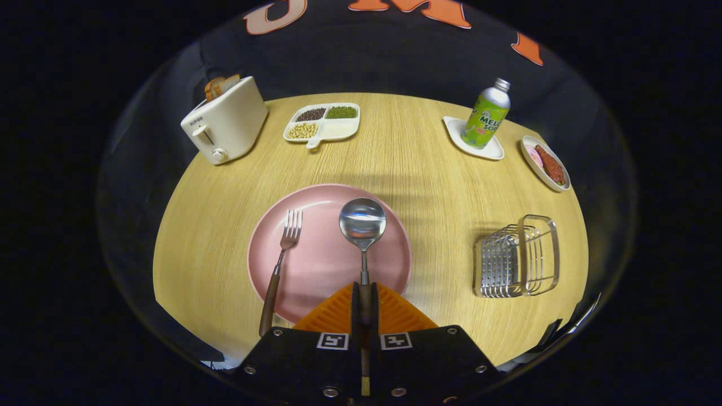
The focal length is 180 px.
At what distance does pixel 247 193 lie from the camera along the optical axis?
291 millimetres

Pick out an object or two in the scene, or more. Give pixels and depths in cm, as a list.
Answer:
- spoon (362, 226): 16.3 cm
- pink plate (321, 270): 22.5 cm

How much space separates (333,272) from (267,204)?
17.0 cm

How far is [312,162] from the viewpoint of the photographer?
12.63 inches

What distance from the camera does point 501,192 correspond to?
0.278 m

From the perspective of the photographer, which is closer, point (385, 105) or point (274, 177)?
point (274, 177)

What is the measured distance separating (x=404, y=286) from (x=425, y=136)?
1.095 feet

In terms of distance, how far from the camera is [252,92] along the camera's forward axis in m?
0.292

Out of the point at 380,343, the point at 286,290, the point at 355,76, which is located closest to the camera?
the point at 380,343

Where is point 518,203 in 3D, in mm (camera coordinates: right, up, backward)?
(292, 16, -266)

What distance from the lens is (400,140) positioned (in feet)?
1.135

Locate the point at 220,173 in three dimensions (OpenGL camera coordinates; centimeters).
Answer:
(-33.3, 9.6, -31.9)

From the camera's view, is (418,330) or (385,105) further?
(385,105)

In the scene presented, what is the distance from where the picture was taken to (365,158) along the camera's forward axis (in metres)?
0.321

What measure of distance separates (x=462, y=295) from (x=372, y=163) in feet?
0.928

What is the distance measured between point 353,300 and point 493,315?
23.9 centimetres

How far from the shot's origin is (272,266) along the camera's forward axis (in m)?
0.221

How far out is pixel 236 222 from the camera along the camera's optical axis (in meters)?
0.263
